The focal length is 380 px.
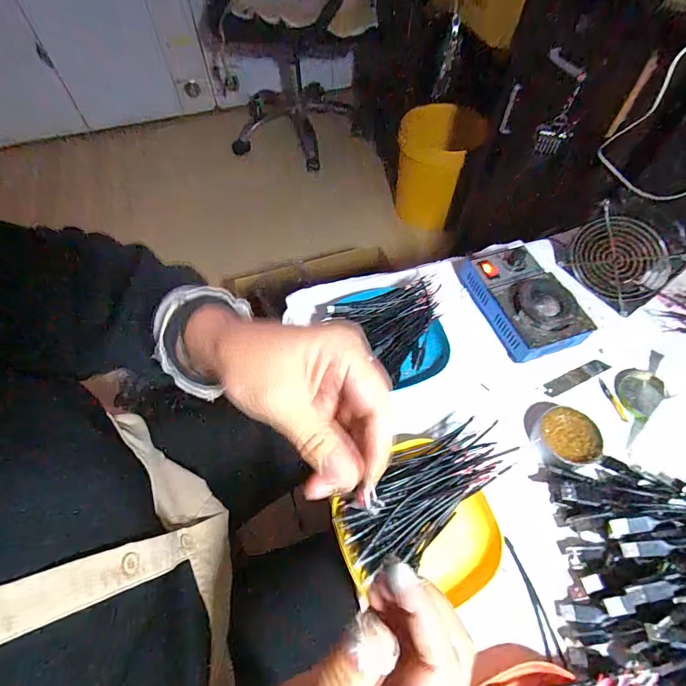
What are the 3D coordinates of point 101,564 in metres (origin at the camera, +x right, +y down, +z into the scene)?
(-0.135, 0.123, 0.213)

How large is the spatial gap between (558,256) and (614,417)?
24.1 cm

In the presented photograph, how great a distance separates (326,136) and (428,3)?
1.693 feet

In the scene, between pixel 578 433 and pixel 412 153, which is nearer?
pixel 578 433

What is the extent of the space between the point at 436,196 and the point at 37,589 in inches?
52.88

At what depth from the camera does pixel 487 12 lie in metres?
0.800

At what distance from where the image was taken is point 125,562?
0.231m

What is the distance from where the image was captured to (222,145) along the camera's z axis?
158.3cm

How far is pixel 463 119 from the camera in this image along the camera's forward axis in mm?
1043

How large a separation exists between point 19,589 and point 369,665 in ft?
0.546

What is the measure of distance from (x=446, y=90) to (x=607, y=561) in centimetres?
111.8

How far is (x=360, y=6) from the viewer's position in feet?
3.076

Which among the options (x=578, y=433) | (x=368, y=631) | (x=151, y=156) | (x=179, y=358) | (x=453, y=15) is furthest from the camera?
(x=151, y=156)

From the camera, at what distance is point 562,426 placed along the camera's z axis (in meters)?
0.415

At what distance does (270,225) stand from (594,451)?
148.4cm

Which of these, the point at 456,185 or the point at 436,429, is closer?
the point at 436,429

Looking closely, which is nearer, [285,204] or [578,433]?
[578,433]

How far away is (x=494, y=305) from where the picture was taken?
47.2 centimetres

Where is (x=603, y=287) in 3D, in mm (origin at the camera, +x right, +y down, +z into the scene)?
(348, -74, 509)

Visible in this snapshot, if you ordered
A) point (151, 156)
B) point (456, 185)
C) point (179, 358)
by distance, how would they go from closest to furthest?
point (179, 358)
point (456, 185)
point (151, 156)

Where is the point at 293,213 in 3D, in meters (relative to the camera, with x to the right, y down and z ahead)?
(-0.206, -0.542, 1.603)

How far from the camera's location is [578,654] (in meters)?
0.320

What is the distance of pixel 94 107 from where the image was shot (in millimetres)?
953
